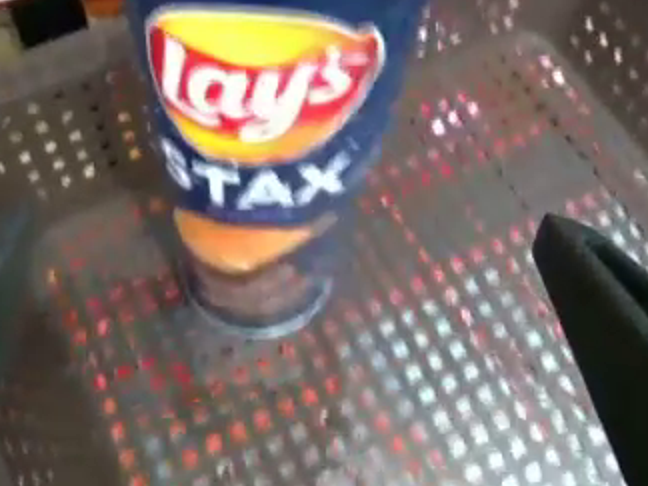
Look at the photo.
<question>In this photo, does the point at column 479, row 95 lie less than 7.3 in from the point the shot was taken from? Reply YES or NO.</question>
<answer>NO</answer>
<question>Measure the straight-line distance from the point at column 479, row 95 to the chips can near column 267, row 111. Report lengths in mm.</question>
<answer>About 233 mm</answer>
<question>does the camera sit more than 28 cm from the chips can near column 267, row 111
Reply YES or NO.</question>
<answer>NO</answer>
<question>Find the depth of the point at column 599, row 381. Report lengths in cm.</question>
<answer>About 10.8 cm</answer>
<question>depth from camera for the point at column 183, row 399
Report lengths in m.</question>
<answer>About 0.267 m</answer>
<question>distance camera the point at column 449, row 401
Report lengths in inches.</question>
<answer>About 11.3 in</answer>
